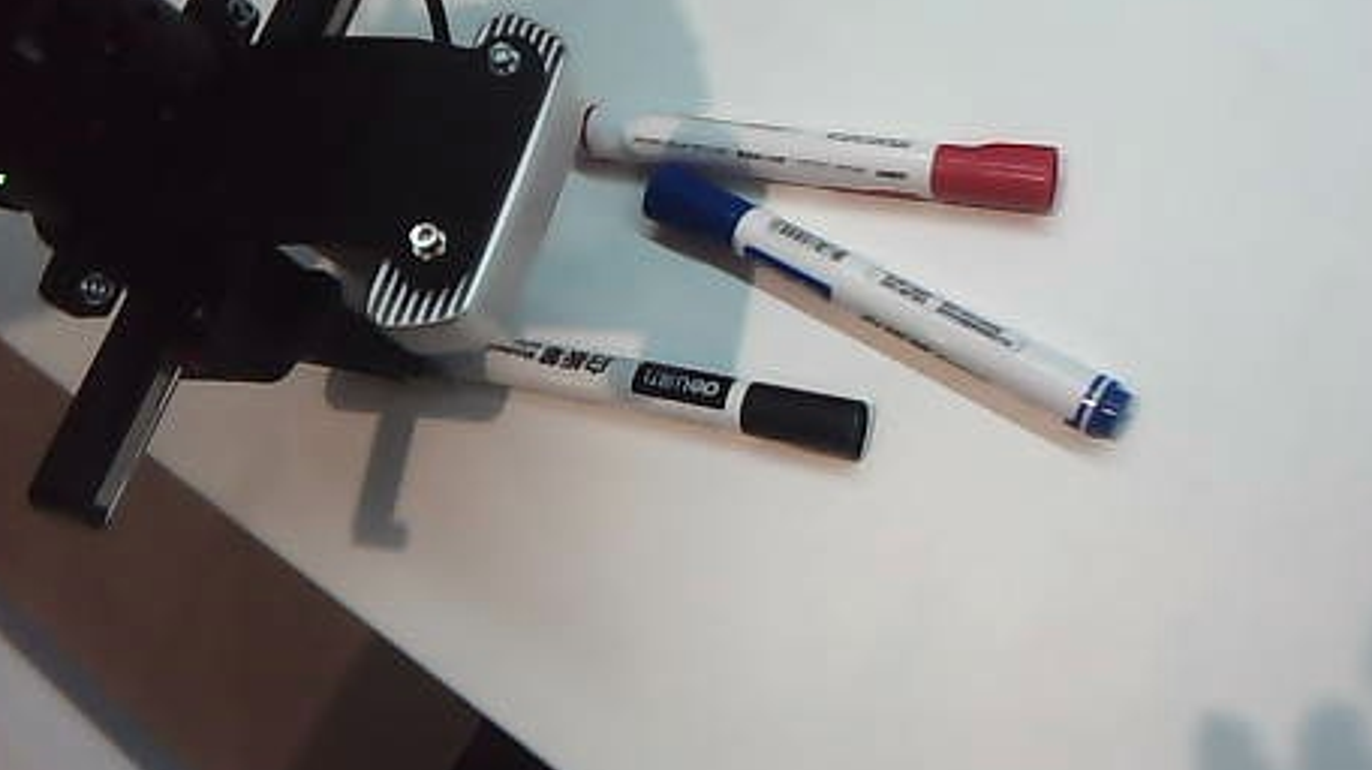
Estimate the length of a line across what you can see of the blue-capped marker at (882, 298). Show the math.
Physical span: about 14.4 cm
Edges: (649, 184), (1126, 419)
Span in pixels = sqrt((1126 - 649)^2 + (419 - 184)^2) = 532 px
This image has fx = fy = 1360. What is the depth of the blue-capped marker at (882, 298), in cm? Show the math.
Distance = focal length * physical span / span in pixels = 1360 * 14.4 / 532 = 36.8 cm
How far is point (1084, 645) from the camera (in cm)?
33.1
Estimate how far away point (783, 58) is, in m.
0.397
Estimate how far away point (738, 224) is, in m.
0.373
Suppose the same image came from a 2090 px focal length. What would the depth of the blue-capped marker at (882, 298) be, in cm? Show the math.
Distance = focal length * physical span / span in pixels = 2090 * 14.4 / 532 = 56.6 cm
